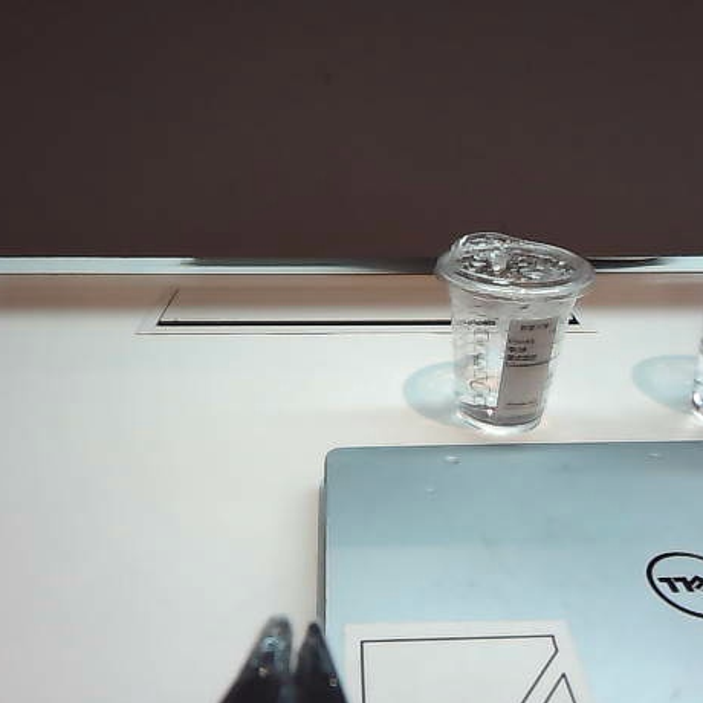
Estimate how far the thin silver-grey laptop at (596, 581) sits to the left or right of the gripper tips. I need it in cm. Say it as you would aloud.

right: eleven centimetres

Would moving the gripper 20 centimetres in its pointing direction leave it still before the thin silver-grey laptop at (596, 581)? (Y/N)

N

